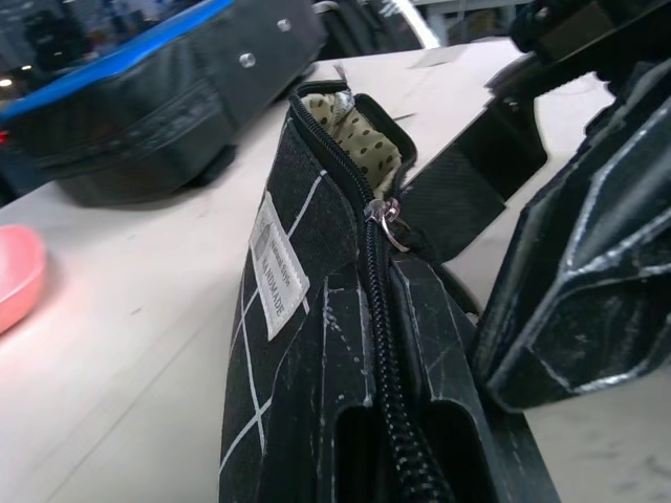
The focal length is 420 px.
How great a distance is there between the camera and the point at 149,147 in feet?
1.088

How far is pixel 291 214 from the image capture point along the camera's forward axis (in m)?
0.138

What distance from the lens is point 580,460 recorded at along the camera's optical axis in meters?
0.135

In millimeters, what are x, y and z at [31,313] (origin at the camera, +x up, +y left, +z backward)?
(-43, 212, -283)

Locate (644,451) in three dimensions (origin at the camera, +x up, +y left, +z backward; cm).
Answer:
(-6.5, -10.0, -13.3)

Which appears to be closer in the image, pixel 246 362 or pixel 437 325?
pixel 437 325

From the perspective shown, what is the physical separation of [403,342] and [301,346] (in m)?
0.016

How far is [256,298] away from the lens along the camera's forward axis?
0.153 metres

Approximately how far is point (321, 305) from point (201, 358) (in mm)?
164

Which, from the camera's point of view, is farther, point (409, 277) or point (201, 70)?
point (201, 70)

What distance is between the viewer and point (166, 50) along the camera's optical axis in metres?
0.322

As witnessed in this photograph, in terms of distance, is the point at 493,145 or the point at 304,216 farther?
the point at 493,145

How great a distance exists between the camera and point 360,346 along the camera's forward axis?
0.063 metres

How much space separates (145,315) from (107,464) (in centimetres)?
9.6

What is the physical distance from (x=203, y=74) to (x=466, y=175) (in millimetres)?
286

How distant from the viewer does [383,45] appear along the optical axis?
921 millimetres

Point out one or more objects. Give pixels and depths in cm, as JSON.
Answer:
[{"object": "grid pouch", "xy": [316, 347], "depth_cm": 6.3}]

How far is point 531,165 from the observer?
0.496 ft
